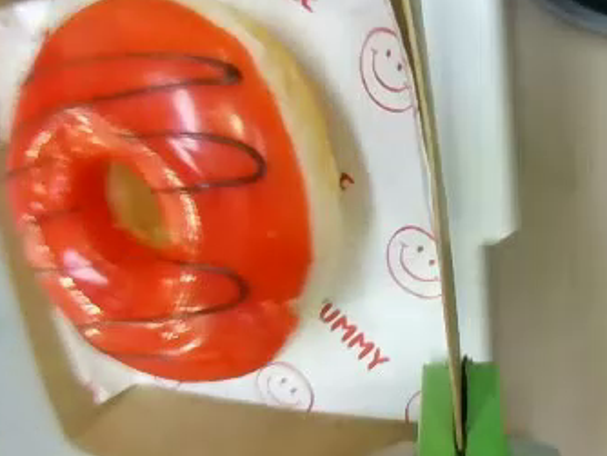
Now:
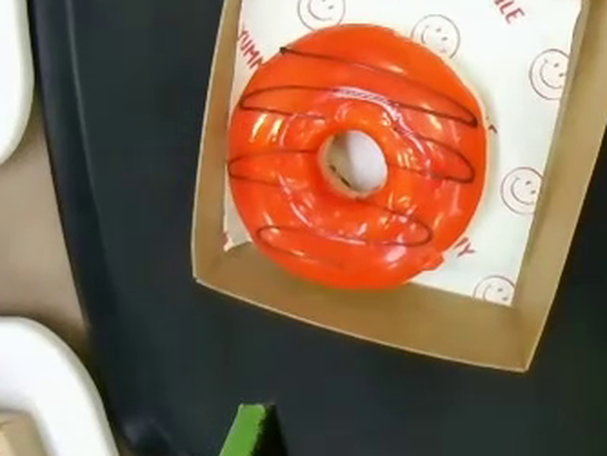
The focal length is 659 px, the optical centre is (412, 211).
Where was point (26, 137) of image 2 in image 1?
out of view
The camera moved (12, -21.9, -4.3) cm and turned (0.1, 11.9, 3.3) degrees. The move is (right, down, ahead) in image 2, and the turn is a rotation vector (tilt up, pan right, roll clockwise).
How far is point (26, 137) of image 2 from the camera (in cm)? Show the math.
Match in image 1: out of view, so can't triangulate
Depth ≈ 28.2 cm
